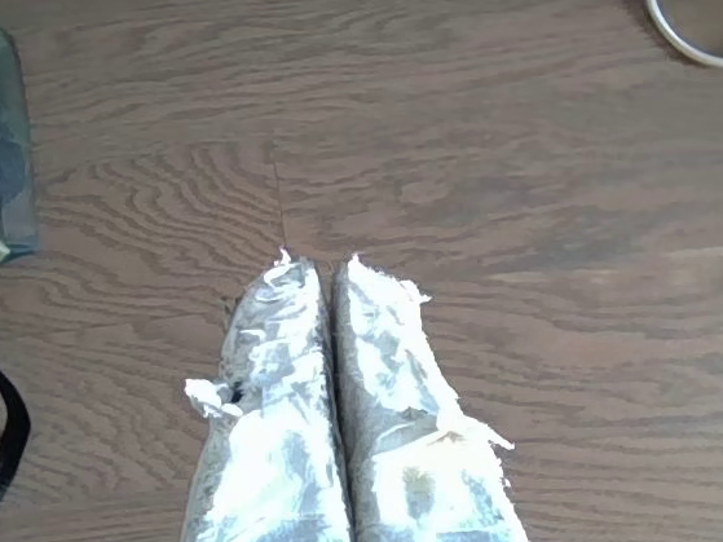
Give the depth of the spot at x=474, y=361 relative to the camera. Measure in cm. Number only. -> 64.8
distance camera the spot at x=561, y=312
Measure in cm. Number only. -> 65.8
From where this photo was taken, how far away is the spot at x=582, y=353 (cm)? Number only. -> 65.2
How far does the camera sit from the spot at x=636, y=433 (cm)? Number only. -> 64.1
what depth is the spot at x=657, y=228 at
Measure in cm. Number only. -> 67.5
Find the depth of the spot at x=181, y=216. Measure in cm. Number only. -> 66.3
Guess how far the spot at x=674, y=525 is from the lens. Measure in cm. Number only. -> 62.9
